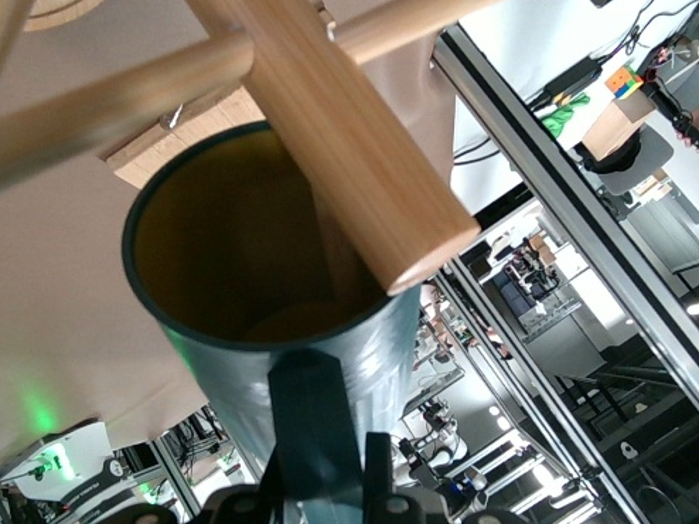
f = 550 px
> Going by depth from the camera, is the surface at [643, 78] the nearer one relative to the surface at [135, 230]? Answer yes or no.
No.
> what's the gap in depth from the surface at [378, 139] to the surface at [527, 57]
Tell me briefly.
Around 78.7 centimetres deeper.
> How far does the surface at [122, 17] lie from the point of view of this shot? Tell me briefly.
38.4 centimetres or so.
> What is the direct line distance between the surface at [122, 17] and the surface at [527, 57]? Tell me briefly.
~70.6 centimetres
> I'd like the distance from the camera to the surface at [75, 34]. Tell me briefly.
The camera is 37.4 centimetres from the surface at [75, 34].
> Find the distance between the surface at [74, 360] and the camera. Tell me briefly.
Roughly 85.5 centimetres.
